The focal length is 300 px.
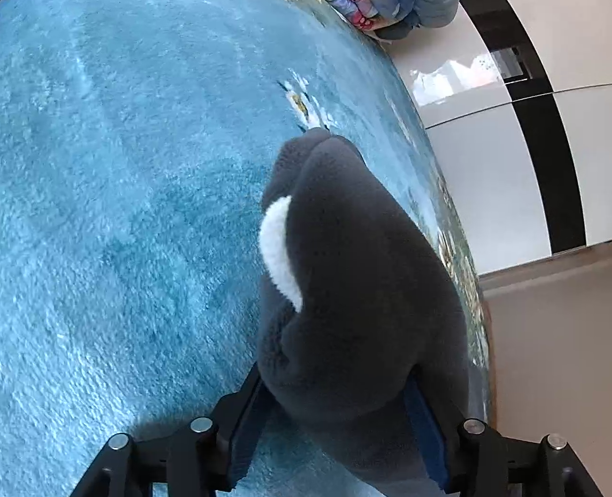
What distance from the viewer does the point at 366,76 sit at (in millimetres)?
597

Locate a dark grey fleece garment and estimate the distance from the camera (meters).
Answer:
(359, 278), 0.090 meters

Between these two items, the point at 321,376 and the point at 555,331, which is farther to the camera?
the point at 555,331

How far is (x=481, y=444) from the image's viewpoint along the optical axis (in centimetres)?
5.4

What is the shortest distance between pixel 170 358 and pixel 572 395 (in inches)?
105.37

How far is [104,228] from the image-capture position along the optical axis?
9.2 centimetres

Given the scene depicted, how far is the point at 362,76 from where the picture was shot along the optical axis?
57.2 centimetres

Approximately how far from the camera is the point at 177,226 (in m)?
0.12

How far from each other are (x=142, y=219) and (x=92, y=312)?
0.142ft

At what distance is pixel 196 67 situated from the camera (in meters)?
0.16

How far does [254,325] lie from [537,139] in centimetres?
185.0

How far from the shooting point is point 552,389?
1.54 m

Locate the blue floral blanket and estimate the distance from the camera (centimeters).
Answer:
(89, 192), 9.0 centimeters

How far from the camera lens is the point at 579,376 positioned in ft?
4.71

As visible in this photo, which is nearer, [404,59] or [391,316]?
[391,316]

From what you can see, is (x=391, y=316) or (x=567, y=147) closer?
(x=391, y=316)

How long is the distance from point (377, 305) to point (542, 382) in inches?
105.30

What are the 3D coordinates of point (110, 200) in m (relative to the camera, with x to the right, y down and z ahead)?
(-0.077, -0.021, 0.097)

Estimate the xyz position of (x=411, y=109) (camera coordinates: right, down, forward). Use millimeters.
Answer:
(431, -608, 1105)
